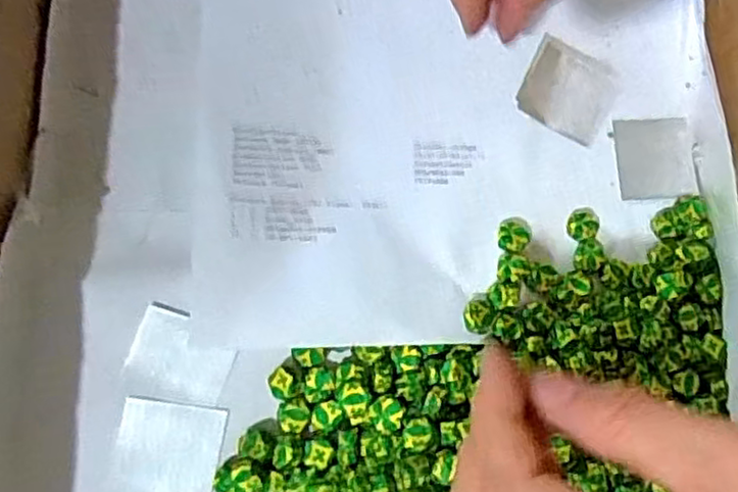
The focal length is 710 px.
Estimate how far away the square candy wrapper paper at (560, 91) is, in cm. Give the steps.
Opposite edges: (526, 70), (608, 116)
Real size ≈ 4.2 cm
Size in pixels = √((608 − 526)² + (116 − 70)²) = 94 px
Depth = focal length × real size ÷ size in pixels = 710 × 4.2 ÷ 94 = 31.7 cm
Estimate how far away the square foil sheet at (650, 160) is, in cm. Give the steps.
Opposite edges: (615, 160), (694, 160)
Real size ≈ 3.5 cm
Size in pixels = 694 − 615 = 79 px
Depth = focal length × real size ÷ size in pixels = 710 × 3.5 ÷ 79 = 31.5 cm
